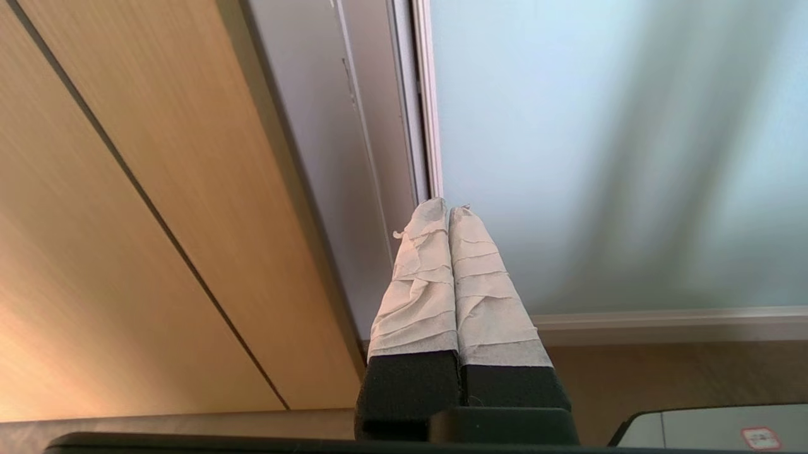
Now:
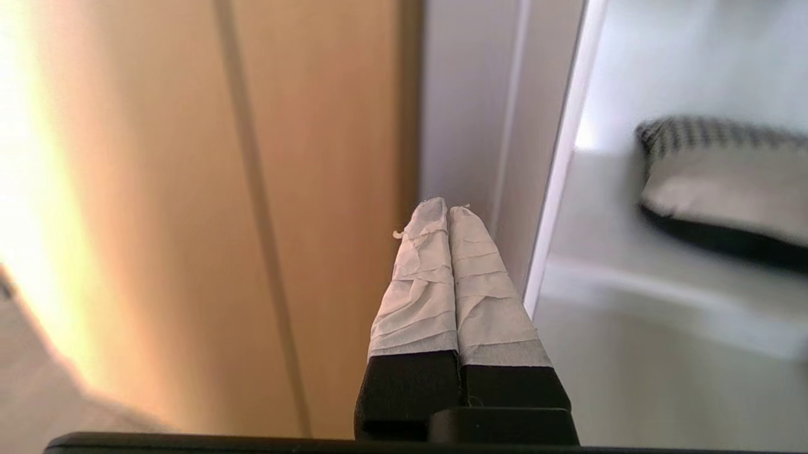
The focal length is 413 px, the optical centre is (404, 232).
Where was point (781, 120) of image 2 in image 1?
out of view
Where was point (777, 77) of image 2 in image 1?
out of view
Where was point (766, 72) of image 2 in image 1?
out of view
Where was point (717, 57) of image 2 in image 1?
out of view
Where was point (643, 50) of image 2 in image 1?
out of view
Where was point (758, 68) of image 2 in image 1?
out of view
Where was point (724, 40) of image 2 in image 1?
out of view
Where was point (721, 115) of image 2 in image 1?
out of view
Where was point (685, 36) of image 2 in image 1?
out of view
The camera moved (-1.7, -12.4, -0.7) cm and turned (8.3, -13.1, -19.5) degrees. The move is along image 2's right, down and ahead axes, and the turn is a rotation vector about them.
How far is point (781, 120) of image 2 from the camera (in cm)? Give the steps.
Match in image 1: out of view, so can't triangulate
Depth by eye ≈ 73.5 cm
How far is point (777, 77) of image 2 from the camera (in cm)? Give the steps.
Match in image 1: out of view, so can't triangulate
Depth by eye ≈ 71.2 cm
